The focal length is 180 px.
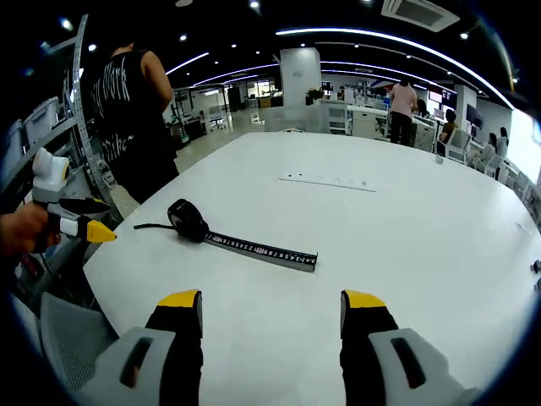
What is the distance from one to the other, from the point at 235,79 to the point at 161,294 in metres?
6.74

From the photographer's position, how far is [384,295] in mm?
220

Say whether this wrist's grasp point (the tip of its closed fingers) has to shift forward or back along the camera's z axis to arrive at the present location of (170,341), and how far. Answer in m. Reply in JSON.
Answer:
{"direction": "back", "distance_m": 0.077}

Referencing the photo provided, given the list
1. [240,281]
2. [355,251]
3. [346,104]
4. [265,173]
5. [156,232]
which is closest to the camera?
[240,281]

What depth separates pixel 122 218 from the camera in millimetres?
756

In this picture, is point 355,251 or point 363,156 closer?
point 355,251

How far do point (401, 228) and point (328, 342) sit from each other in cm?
28.9

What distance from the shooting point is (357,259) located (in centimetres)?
28.5

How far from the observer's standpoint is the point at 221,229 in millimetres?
382

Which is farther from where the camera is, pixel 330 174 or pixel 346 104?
pixel 346 104

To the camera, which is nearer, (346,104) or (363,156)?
(363,156)

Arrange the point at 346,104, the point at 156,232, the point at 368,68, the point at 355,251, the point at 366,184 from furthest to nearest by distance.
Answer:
the point at 368,68, the point at 346,104, the point at 366,184, the point at 156,232, the point at 355,251

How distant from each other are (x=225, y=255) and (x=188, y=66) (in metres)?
6.73

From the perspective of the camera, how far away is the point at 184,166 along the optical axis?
3.02 metres

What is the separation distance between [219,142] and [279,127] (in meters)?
3.34

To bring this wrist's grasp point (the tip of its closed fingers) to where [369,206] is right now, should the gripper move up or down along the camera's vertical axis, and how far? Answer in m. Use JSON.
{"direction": "up", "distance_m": 0.065}

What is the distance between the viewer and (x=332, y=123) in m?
2.67

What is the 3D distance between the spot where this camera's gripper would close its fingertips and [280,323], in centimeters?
13.3

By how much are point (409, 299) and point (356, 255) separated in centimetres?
13.3

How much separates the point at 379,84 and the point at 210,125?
6015 millimetres

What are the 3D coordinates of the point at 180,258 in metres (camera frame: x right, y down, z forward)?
(-0.194, 0.104, 0.322)

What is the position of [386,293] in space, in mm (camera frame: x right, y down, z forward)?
(180, 137, 222)

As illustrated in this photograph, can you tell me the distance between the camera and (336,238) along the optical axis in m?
0.33

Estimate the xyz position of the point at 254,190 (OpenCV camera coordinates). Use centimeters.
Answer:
(-5.8, -4.8, 50.1)

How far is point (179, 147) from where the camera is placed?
13.617 feet

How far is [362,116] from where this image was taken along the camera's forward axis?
2.44 meters

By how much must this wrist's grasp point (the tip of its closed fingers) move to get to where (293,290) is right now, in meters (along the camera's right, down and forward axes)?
(0.025, 0.066, 0.130)
